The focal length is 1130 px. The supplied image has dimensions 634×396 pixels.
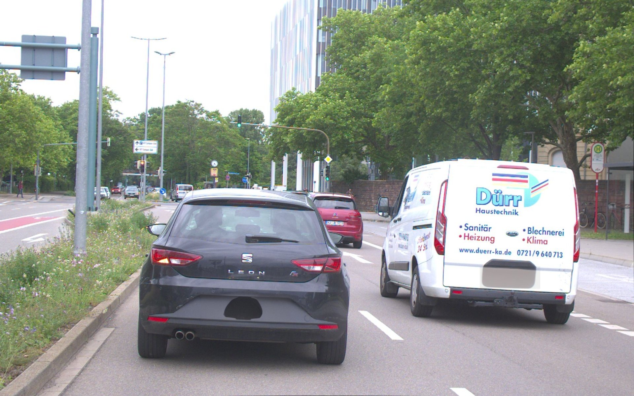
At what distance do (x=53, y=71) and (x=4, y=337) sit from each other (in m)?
38.4

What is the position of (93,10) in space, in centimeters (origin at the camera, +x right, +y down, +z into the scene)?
(-388, -320, 1986)

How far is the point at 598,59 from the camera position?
40534mm

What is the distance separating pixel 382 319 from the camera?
44.8ft

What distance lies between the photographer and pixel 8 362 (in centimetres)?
834

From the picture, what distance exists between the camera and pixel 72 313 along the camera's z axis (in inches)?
435

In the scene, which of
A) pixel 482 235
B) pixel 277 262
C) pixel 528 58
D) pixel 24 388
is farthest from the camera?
pixel 528 58

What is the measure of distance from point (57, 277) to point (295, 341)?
6281 mm

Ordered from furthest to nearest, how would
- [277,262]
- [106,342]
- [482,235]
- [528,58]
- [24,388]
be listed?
[528,58]
[482,235]
[106,342]
[277,262]
[24,388]

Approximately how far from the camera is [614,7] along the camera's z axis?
4160 centimetres

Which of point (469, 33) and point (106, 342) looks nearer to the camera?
point (106, 342)

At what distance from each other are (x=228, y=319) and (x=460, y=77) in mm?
43088

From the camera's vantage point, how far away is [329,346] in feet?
27.7

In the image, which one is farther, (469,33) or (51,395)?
(469,33)

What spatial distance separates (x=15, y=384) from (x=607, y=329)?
8.46 meters

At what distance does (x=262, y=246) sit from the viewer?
8422 mm

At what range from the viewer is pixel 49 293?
13.2 meters

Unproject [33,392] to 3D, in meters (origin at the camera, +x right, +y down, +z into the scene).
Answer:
(-1.86, 1.31, 7.47)

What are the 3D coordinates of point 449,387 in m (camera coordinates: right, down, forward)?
(1.04, 1.48, 8.70)

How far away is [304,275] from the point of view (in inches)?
331

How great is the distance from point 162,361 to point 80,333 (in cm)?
161

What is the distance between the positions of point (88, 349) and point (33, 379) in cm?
189

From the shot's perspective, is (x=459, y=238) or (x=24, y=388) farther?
(x=459, y=238)
